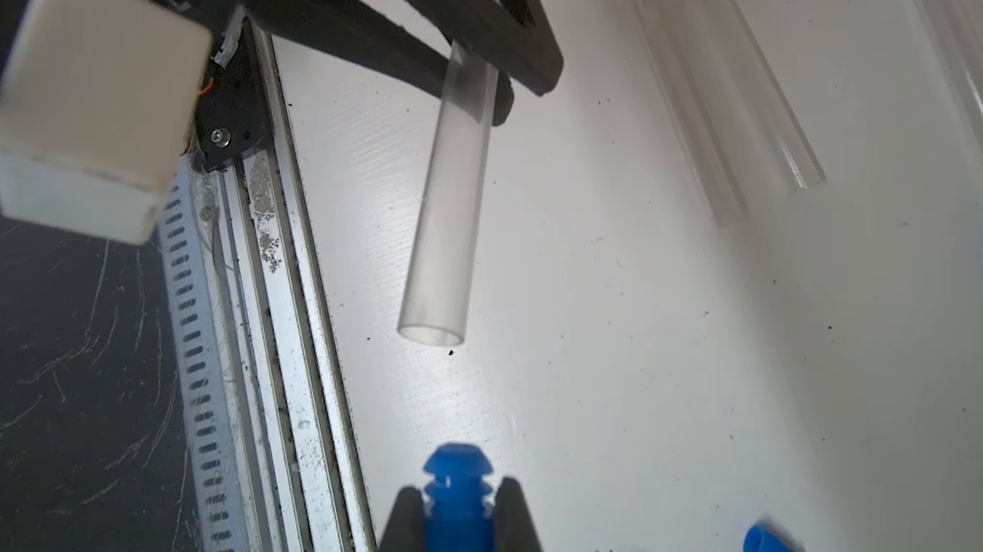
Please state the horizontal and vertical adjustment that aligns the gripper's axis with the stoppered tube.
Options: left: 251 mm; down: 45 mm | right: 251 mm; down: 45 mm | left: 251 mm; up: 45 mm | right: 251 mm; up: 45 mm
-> right: 251 mm; up: 45 mm
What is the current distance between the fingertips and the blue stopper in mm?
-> 9 mm.
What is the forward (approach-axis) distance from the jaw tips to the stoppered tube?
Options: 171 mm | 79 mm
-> 171 mm
